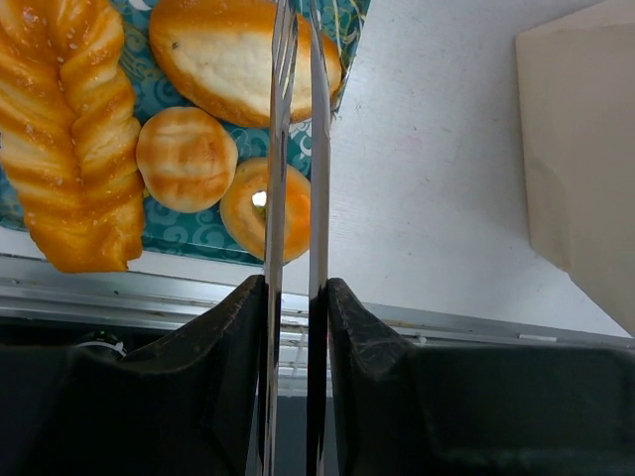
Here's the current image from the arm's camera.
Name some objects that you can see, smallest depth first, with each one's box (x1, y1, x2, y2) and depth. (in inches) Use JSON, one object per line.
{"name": "oval bread loaf", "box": [150, 0, 342, 128], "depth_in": 10.6}
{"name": "braided bread loaf", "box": [0, 0, 144, 272], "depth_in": 11.2}
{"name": "round bread bun", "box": [136, 107, 238, 213], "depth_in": 11.3}
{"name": "beige box", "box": [516, 0, 635, 334], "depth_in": 12.8}
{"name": "round bread bun", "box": [220, 158, 311, 262], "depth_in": 13.3}
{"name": "teal patterned tray", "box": [0, 0, 370, 265], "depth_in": 14.7}

